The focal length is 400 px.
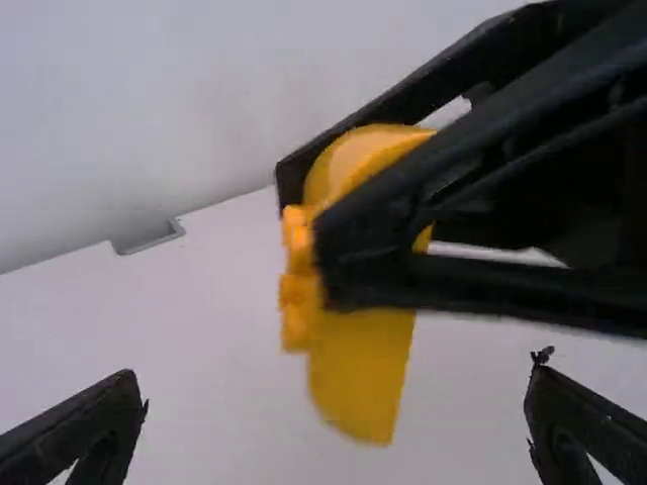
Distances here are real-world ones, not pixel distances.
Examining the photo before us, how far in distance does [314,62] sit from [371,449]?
1.289 feet

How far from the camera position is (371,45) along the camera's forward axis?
0.481 meters

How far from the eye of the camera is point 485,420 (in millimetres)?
292

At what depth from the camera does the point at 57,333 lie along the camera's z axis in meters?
0.304

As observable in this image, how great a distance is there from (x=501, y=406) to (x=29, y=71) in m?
0.440

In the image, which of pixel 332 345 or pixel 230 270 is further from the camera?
pixel 230 270

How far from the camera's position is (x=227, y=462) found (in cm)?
25.1

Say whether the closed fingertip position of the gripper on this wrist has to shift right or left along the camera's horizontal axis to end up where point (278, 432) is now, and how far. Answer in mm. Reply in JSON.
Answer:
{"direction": "left", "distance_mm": 37}

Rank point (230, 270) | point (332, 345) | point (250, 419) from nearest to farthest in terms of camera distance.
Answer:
point (332, 345) < point (250, 419) < point (230, 270)

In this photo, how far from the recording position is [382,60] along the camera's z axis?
0.506 m

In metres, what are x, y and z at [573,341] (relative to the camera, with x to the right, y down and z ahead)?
(0.221, 0.087, 0.358)

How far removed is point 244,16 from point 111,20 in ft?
0.379

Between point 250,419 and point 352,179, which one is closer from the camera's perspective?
point 352,179

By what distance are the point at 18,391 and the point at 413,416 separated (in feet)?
0.908

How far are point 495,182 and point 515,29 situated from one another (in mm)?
62

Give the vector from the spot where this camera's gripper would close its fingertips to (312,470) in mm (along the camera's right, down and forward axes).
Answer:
(-13, 110, 159)

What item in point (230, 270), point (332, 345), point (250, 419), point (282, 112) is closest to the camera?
point (332, 345)

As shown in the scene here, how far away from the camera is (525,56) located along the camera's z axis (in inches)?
4.00

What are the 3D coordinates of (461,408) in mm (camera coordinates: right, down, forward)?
(98, 123, 297)

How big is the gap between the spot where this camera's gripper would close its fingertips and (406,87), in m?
0.075

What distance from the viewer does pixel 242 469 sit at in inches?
9.81

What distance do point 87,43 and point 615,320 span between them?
1.246ft

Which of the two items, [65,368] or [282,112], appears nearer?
[65,368]

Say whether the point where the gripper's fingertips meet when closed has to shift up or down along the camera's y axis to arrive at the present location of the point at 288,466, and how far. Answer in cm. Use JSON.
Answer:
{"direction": "down", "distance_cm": 10.8}

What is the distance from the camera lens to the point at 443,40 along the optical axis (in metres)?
0.555

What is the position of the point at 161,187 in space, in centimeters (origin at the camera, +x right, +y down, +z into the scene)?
(-18.1, -6.2, 41.6)

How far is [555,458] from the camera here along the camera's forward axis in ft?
0.271
